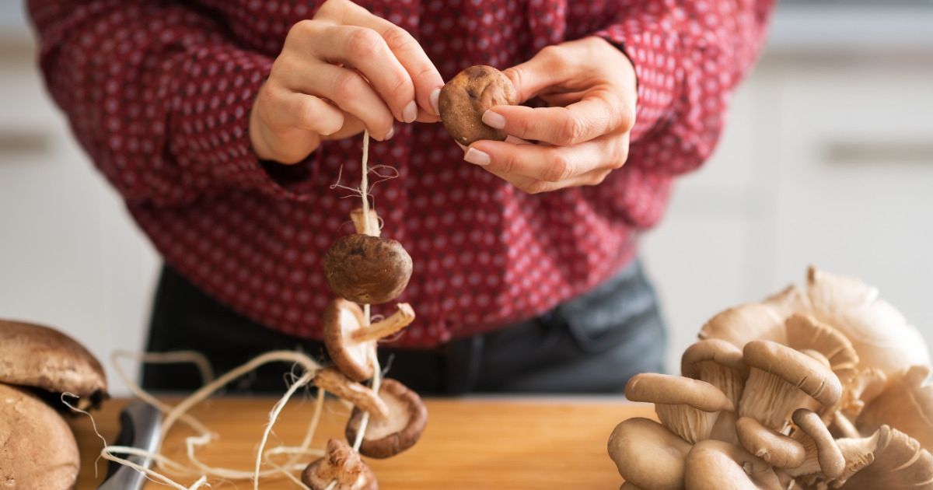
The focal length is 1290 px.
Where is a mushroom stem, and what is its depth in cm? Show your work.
Location: (351, 392)
Endpoints: (317, 372), (388, 414)
Apparent size = √((388 − 317)² + (414 − 372)²) = 82 px
Real size ≈ 4.3 cm
Distance = focal length × real size ÷ apparent size = 1290 × 4.3 ÷ 82 = 67.6 cm
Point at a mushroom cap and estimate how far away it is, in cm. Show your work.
Location: (676, 392)
Endpoints: (626, 383), (734, 406)
Apparent size = √((734 − 626)² + (406 − 383)²) = 110 px
Real size ≈ 5.5 cm
Distance = focal length × real size ÷ apparent size = 1290 × 5.5 ÷ 110 = 64.5 cm
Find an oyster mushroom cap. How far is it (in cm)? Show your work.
Location: (784, 383)
Endpoints: (746, 382), (841, 387)
Apparent size = √((841 − 746)² + (387 − 382)²) = 95 px
Real size ≈ 4.8 cm
Distance = focal length × real size ÷ apparent size = 1290 × 4.8 ÷ 95 = 65.2 cm
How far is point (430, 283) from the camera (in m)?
0.829
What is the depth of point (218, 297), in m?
0.890
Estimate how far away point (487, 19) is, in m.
0.782
